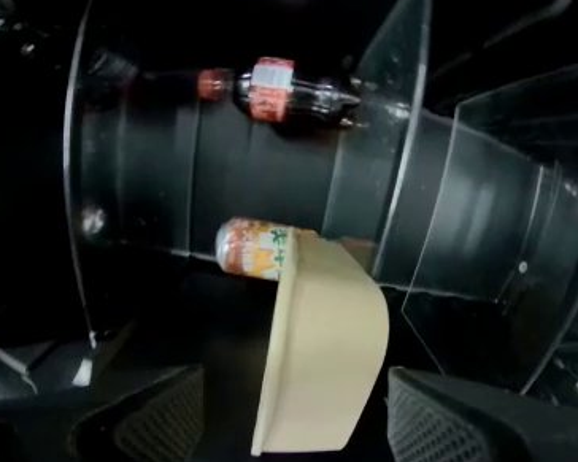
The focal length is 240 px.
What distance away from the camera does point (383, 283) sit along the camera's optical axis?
14.98 inches

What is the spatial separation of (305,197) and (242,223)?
12.1 centimetres

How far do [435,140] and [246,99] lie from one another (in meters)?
0.280

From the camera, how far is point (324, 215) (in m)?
0.356

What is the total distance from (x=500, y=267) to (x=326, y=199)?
377 millimetres

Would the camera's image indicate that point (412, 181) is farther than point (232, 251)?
Yes

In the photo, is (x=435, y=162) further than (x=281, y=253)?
Yes

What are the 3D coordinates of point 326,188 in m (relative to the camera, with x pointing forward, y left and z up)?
(0.346, -0.054, 0.063)

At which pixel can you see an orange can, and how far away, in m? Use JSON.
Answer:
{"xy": [254, 248], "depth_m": 0.253}

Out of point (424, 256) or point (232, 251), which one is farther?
point (424, 256)

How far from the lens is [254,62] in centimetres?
20.9

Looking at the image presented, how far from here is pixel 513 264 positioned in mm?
375

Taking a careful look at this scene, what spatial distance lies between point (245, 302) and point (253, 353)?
8.2cm

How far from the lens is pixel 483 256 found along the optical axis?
14.63 inches

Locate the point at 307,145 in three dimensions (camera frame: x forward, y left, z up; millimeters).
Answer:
(331, -26, 121)

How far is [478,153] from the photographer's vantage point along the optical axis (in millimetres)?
324

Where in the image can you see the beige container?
(326, 340)

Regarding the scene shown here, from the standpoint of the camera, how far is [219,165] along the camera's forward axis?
1.110 feet

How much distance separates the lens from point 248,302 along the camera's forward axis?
288 mm

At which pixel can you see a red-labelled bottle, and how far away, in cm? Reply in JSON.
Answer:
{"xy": [278, 89], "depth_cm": 21.1}
